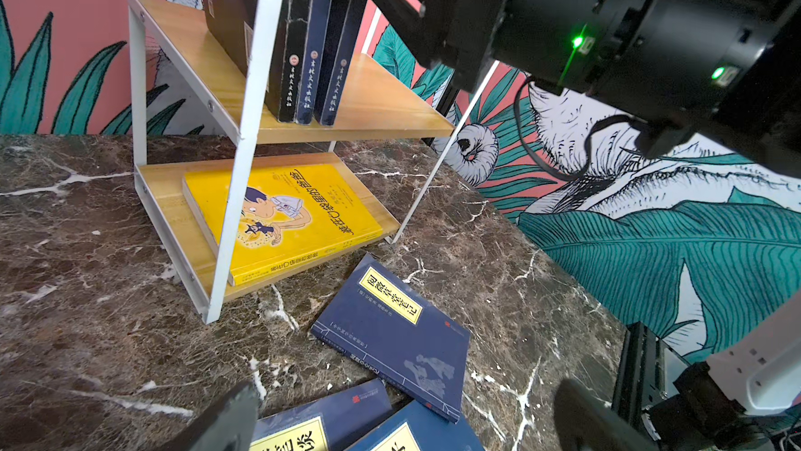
If you index the photo as a matrix with rows counted from the top, does the dark book at <377, 322> sit in a later row than the yellow book at <305, 217>?
Yes
Sideways bump of the yellow book at <305, 217> with the gripper: trailing edge is left or right, camera view?
Right
